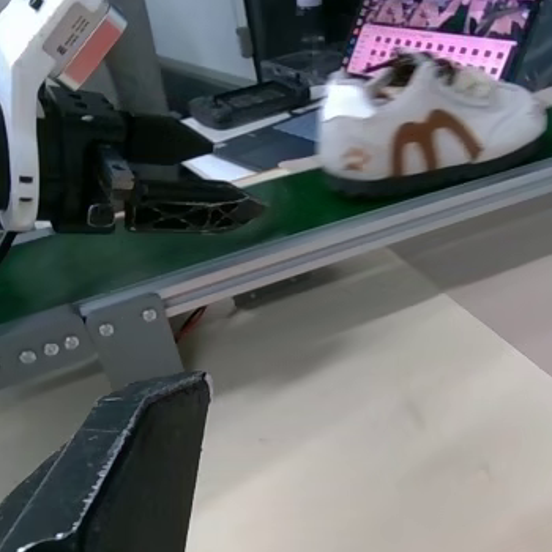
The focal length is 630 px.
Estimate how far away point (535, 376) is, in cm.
34.6
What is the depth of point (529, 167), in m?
0.410
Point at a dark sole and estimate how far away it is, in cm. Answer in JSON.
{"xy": [442, 179], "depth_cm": 39.0}
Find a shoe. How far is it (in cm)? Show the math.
Location: (428, 125)
Endpoints: (319, 146), (531, 93)
Apparent size = sqrt((531 - 319)**2 + (146 - 93)**2) = 219 px
Real size ~ 14.0 cm
Depth = focal length * real size / apparent size = 630 * 14.0 / 219 = 40.3 cm
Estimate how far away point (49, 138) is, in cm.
26.5
